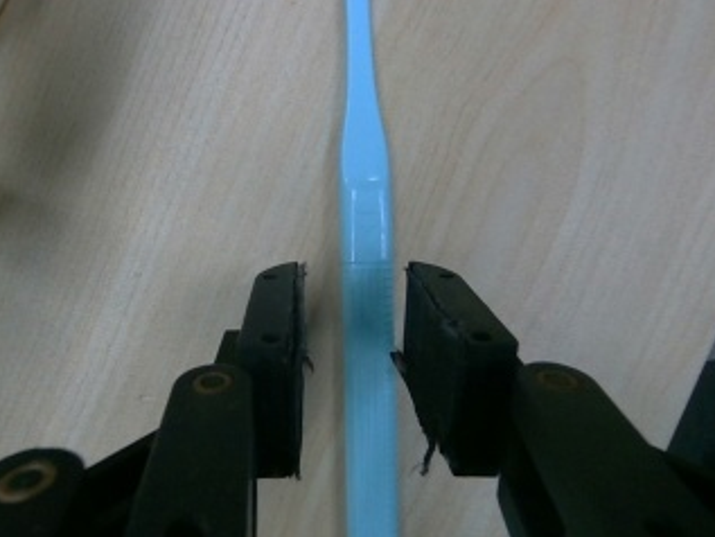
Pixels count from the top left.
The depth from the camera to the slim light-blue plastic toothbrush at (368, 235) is 117 millimetres.
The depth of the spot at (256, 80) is 117 millimetres.
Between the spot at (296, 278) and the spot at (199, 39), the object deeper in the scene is the spot at (199, 39).
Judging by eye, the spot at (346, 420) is 114 millimetres from the camera.
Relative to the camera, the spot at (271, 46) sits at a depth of 117 millimetres.
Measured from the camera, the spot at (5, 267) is 113 millimetres away.
